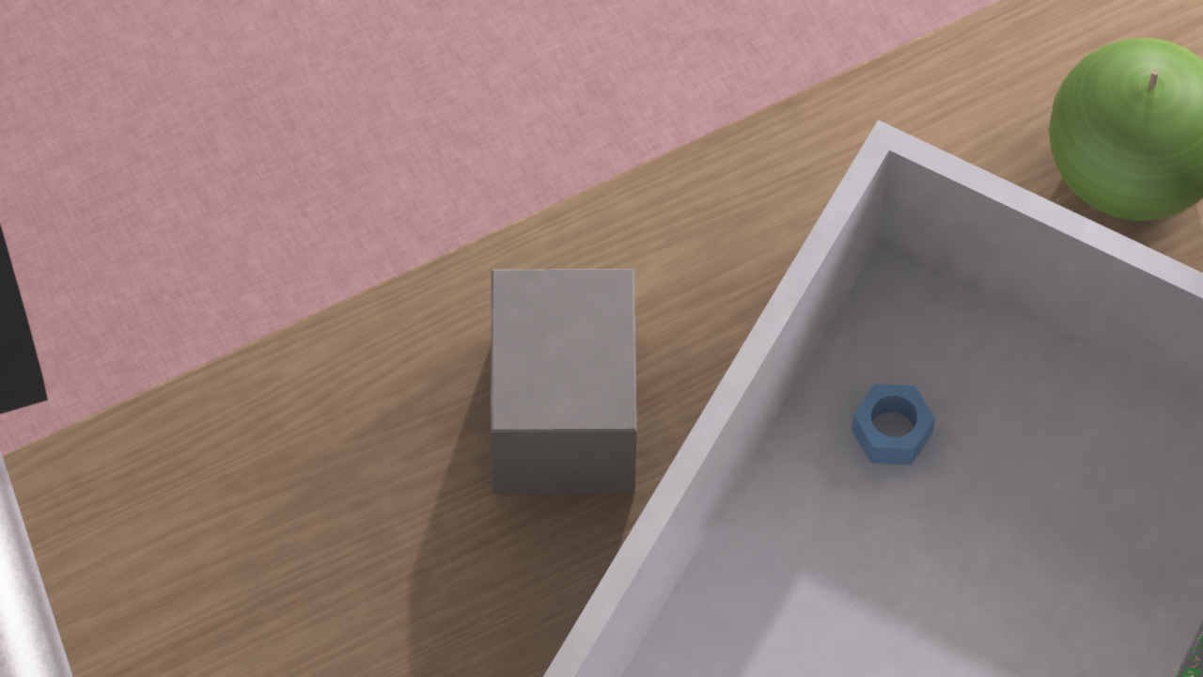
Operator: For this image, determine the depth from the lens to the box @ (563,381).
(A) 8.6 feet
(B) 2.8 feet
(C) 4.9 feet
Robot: C
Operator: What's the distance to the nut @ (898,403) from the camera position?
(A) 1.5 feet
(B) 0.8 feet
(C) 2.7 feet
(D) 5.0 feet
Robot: D
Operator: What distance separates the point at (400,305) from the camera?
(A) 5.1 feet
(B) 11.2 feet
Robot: A
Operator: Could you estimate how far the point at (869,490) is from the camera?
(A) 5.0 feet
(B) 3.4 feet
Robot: A
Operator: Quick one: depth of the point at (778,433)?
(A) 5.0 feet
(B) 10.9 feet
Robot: A
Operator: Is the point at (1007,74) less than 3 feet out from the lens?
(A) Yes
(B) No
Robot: B
